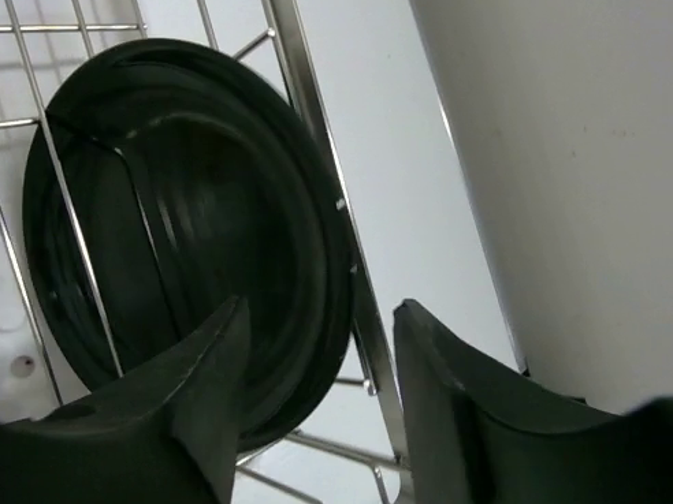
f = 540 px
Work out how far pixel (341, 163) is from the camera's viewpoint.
around 37.4 cm
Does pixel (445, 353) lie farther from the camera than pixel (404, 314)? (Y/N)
N
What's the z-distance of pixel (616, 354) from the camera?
around 49.3 cm
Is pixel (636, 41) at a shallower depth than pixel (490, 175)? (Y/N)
Y
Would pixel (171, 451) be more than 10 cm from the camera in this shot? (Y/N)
N
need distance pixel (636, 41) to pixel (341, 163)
around 23.8 cm
